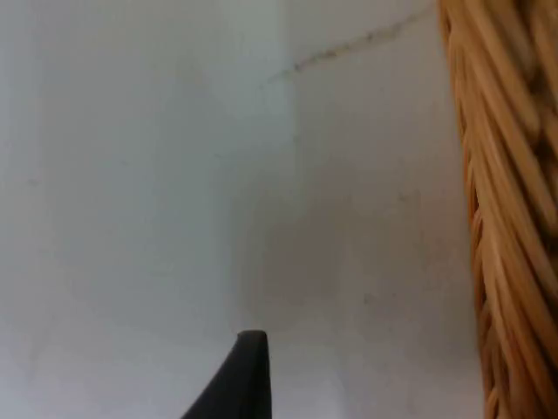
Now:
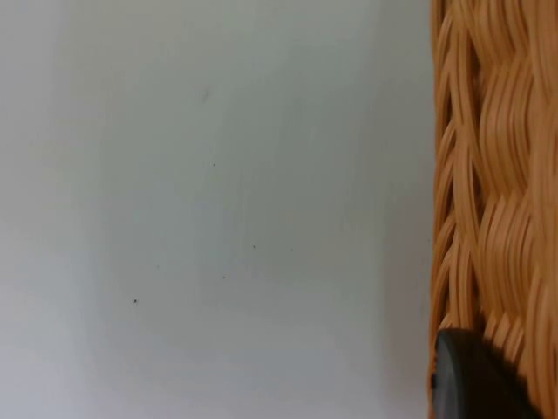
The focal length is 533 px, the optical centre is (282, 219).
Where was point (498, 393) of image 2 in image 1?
on the gripper
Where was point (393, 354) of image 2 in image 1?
out of view
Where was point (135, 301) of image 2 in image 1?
out of view
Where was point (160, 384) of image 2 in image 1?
out of view
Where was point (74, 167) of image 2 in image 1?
out of view
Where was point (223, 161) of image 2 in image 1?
out of view
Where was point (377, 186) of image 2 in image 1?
out of view
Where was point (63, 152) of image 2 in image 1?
out of view
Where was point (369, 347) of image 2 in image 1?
out of view
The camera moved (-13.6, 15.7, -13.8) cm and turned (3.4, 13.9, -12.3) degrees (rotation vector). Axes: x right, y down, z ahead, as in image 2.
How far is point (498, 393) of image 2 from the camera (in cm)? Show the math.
Same point in image 1: it moves with the camera, so can't triangulate
Depth ≈ 11.3 cm
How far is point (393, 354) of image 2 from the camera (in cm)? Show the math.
Same point in image 1: out of view, so can't triangulate
Depth ≈ 27.7 cm
